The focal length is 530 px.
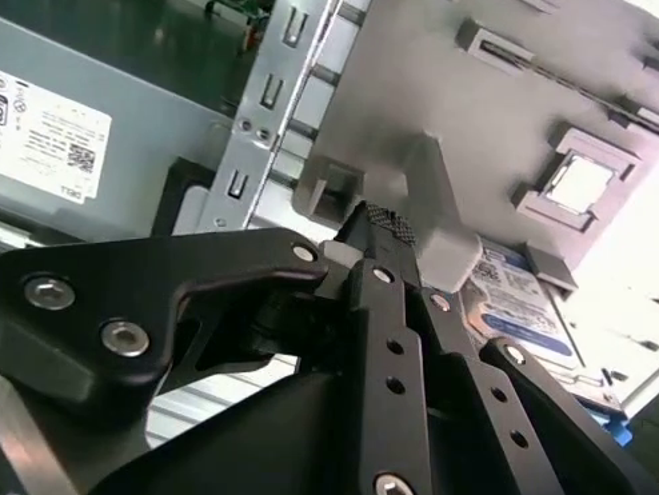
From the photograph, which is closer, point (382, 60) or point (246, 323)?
point (246, 323)

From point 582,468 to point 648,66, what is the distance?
0.312 m

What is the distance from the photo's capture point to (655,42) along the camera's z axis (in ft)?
1.039

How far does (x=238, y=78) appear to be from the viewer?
0.241 m

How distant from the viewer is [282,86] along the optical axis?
0.179 m

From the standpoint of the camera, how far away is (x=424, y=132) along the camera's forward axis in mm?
354

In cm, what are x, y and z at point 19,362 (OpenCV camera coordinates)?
(-4.0, 1.5, 6.8)

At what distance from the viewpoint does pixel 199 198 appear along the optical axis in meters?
0.206

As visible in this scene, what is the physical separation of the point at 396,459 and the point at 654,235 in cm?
40.0

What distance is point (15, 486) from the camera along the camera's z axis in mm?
76

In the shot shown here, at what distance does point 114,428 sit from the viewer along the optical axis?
70mm

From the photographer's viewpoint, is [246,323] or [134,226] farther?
[134,226]

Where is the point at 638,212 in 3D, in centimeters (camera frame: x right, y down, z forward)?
(22.6, -2.5, 38.0)

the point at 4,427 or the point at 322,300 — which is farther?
the point at 322,300

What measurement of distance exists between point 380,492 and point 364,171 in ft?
1.050

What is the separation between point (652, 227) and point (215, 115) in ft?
1.117

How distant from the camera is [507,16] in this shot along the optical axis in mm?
314

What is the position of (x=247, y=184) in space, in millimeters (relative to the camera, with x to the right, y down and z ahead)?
(-30, -23, 199)

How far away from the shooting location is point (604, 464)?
9.0cm

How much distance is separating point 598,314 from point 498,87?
0.705 ft

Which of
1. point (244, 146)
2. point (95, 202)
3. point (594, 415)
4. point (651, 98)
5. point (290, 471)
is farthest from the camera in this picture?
point (651, 98)

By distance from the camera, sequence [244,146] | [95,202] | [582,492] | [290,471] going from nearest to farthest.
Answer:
1. [290,471]
2. [582,492]
3. [244,146]
4. [95,202]

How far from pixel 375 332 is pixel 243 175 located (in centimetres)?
11.9
